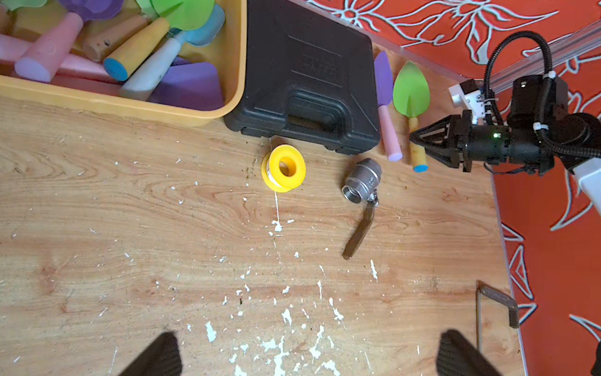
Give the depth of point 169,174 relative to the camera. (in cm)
38.2 cm.
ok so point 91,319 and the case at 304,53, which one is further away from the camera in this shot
The case at 304,53.
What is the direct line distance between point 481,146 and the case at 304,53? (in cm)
31.7 cm.
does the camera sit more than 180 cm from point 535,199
No.
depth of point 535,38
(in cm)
47.9 cm.
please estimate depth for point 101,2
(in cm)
36.0 cm.
